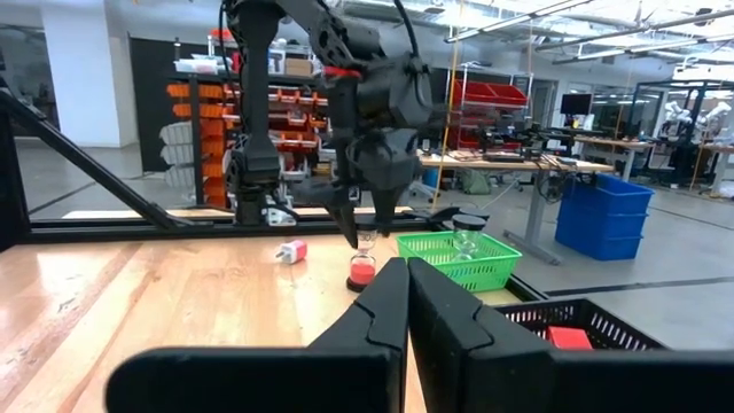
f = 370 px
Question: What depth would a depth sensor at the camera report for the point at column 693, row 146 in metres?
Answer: 4.91 m

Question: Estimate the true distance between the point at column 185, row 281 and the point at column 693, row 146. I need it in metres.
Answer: 6.43 m

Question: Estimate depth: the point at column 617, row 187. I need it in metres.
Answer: 2.94 m

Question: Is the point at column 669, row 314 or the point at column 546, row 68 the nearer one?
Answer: The point at column 669, row 314

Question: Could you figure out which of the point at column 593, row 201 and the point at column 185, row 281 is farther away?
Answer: The point at column 593, row 201

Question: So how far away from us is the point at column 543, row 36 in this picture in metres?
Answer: 4.89 m

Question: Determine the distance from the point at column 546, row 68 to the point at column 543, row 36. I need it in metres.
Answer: 0.42 m

